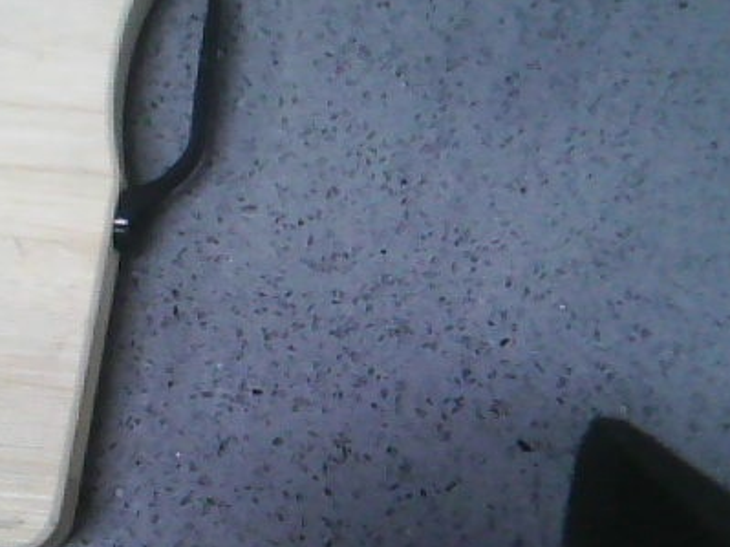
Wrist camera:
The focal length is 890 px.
what is distance of pixel (x=531, y=257) to the camera
Use inches. Just the number.
10.3

How far does pixel (x=240, y=174) sit from pixel (x=21, y=260)? Use inches. Just the number.
2.7

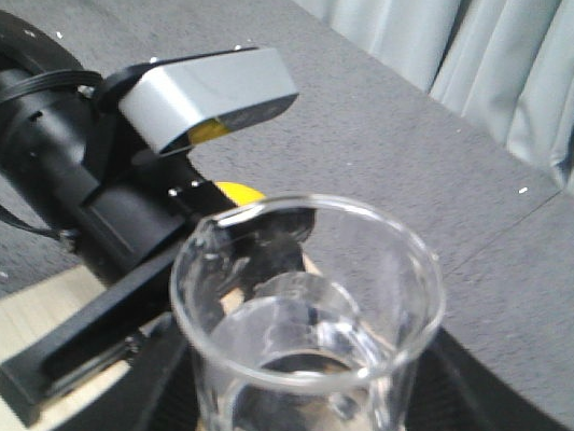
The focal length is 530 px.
what is distance of pixel (x=310, y=301) to the camera
Use inches. Just the number.
5.2

How far does pixel (x=316, y=182) sit from pixel (x=310, y=301)? Use inches. Just the number.
14.9

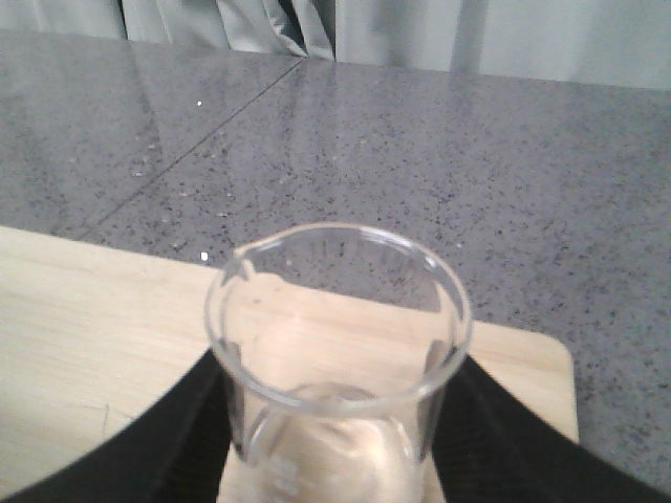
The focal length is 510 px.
what is distance of pixel (x=18, y=190) to the camera
Use inches. Just the number.
11.2

How far does pixel (x=200, y=140) sit from pixel (x=122, y=369)? Use inches. Just the number.
8.1

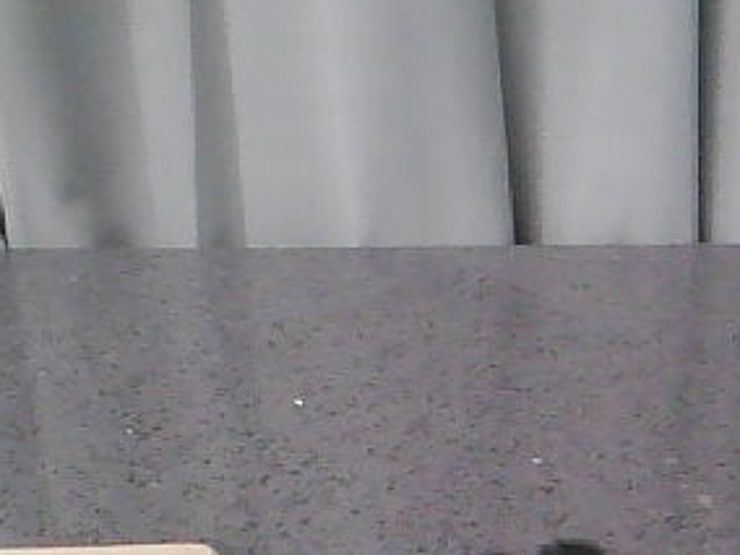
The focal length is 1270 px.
what is distance of pixel (x=238, y=290) to the camera
Use inches. Just the number.
27.5

How far does pixel (x=238, y=290) sit from pixel (x=155, y=392)? Use inches. Just the number.
4.6

